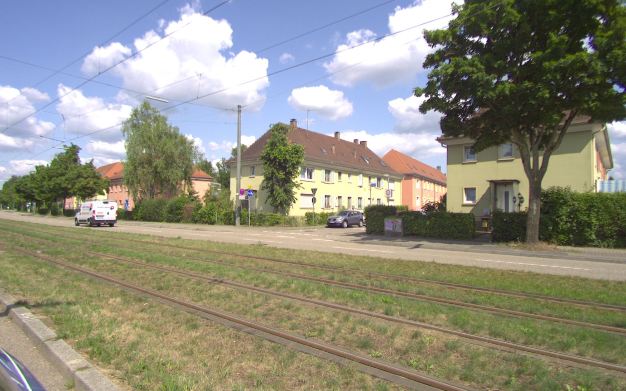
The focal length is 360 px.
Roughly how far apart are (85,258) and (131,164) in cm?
3996

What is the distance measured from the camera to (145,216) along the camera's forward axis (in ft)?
145

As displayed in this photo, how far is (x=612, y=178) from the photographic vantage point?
2046 centimetres

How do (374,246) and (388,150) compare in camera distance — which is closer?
(374,246)

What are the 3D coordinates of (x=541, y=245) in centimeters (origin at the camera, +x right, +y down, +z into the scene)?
(920, 196, 1464)

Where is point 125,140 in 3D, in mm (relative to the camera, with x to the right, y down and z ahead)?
(-25040, -7140, 46893)

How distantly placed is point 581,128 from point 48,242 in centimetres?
2732

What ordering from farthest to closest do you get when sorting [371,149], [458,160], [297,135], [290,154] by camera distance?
[371,149] → [297,135] → [290,154] → [458,160]

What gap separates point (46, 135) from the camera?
2063 cm

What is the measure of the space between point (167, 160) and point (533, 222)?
41.4 metres

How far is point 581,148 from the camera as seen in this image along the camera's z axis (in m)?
20.8

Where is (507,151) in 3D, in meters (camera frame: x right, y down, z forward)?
(12.47, -2.72, 23.30)

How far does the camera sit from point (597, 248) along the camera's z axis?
44.7 feet

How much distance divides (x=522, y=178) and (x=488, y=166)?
83.4 inches

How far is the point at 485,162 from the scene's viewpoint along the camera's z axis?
23977 mm

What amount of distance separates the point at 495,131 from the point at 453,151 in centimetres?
899

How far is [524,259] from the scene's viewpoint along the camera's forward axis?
1070 centimetres

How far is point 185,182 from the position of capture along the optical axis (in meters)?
48.3

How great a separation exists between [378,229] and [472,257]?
11934 millimetres

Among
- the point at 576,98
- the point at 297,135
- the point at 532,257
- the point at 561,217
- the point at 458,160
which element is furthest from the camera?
the point at 297,135

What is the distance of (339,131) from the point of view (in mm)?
48383

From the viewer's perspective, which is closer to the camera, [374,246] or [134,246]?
[134,246]

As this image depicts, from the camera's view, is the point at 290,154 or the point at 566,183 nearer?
the point at 566,183
